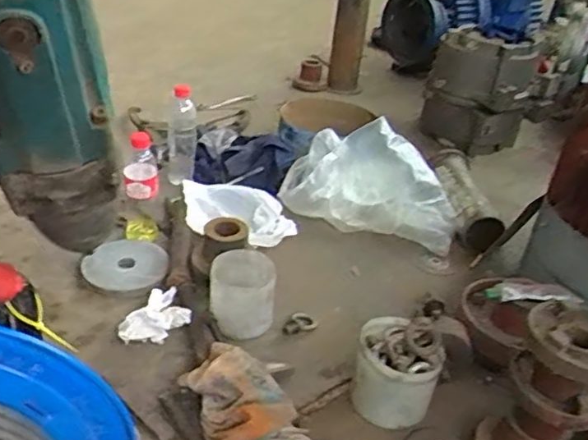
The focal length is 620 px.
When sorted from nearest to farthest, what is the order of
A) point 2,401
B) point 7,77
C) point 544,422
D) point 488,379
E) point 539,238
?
point 7,77
point 2,401
point 544,422
point 488,379
point 539,238

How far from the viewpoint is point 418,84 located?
216.6 centimetres

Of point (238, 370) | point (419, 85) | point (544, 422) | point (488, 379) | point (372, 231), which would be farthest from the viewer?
point (419, 85)

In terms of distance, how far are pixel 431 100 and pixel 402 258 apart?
0.740 meters

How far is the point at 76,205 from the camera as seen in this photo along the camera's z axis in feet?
1.157

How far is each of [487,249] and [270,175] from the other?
0.446 m

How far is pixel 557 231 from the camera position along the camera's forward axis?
1030 millimetres

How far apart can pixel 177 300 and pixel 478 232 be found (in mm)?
612

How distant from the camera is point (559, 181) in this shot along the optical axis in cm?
99.5

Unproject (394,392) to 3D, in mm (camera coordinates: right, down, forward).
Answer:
(129, 222, 792)

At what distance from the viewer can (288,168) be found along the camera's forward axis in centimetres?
135.1

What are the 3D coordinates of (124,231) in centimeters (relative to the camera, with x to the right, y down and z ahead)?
(-30.7, 2.2, 111.8)

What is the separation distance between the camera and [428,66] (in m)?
2.068

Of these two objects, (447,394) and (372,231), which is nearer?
(447,394)

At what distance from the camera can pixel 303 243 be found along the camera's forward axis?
3.894 ft

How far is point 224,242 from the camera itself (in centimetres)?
100.6

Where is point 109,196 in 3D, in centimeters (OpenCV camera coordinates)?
(-10.5, -1.3, 35.3)

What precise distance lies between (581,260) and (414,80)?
1.363 meters

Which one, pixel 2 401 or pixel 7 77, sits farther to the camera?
pixel 2 401

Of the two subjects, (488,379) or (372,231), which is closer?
(488,379)

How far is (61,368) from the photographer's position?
0.464m

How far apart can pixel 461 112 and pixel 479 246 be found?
587 millimetres

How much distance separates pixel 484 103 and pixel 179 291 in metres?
1.108
